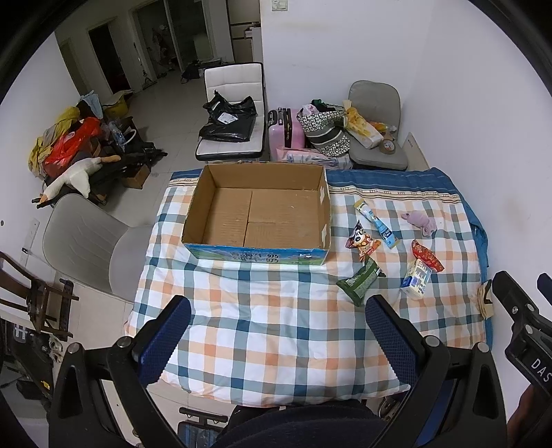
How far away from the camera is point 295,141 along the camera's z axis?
128.4cm

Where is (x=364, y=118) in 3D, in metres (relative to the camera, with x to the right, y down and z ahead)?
(0.604, -0.809, 1.234)

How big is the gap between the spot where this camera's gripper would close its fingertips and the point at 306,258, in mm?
372

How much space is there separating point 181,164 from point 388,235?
1.875 m

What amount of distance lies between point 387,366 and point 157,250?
28.78 inches

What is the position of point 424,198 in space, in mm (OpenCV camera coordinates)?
(519, -126, 615)

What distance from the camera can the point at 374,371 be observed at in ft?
1.340

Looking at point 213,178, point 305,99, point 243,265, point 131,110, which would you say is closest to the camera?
point 243,265

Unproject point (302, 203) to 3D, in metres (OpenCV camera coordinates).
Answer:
(0.073, -0.093, 0.630)

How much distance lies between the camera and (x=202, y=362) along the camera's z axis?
0.419m

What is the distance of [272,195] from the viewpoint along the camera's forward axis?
25.37 inches

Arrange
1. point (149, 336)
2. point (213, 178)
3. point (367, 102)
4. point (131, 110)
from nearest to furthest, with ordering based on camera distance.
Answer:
point (149, 336) → point (213, 178) → point (367, 102) → point (131, 110)

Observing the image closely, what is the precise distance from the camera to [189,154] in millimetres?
1864

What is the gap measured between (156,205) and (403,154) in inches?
77.30

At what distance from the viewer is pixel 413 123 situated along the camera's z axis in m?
1.060

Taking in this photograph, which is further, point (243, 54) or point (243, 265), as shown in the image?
point (243, 54)

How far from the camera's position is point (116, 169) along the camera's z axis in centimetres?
139.1

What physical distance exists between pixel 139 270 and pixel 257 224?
701mm

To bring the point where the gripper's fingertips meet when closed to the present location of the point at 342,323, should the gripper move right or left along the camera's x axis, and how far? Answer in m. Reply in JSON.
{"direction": "right", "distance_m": 0.159}

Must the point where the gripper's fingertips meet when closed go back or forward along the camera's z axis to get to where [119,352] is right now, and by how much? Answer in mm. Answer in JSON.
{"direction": "back", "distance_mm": 72}

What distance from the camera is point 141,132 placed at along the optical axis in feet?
7.131

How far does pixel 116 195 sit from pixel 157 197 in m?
0.600

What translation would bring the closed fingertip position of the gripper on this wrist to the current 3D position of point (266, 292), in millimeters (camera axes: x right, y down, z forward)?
(-29, 109, 376)

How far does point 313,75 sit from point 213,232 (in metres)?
1.242

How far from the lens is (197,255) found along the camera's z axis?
0.529 meters

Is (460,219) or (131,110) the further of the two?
(131,110)

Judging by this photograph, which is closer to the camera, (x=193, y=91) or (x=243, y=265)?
(x=243, y=265)
